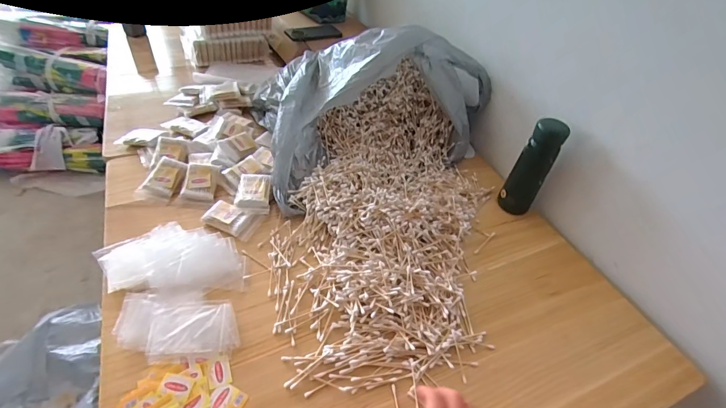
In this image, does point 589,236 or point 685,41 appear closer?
point 685,41

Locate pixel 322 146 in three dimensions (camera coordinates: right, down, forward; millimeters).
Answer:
(-84, -119, 766)

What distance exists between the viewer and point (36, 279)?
3.770 ft

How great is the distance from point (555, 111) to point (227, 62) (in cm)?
85.4

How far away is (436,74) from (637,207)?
41.7 cm

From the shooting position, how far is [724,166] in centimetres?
38.3

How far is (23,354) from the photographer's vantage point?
81.1 centimetres

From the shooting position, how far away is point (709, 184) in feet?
1.345

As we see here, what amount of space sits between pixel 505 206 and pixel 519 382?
1.034 feet

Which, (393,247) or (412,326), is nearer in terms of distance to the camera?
(412,326)

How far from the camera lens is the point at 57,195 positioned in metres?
1.309

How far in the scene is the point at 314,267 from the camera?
58.3 centimetres

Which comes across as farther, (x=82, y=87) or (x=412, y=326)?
(x=82, y=87)

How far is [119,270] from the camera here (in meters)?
0.529

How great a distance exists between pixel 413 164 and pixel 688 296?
471mm

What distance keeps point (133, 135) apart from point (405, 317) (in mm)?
645

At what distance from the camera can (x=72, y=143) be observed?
53.93 inches

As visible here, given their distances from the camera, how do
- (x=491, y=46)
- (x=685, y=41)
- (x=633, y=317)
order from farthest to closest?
(x=491, y=46)
(x=633, y=317)
(x=685, y=41)

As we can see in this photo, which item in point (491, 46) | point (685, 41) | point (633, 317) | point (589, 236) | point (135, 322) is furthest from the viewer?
point (491, 46)

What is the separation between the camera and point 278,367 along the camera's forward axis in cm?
47.7

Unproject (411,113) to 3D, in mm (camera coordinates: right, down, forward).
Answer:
(108, -200, 826)

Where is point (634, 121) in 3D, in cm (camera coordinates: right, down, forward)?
(36.7, -11.1, 50.1)

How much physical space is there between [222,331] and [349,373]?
17.8 cm
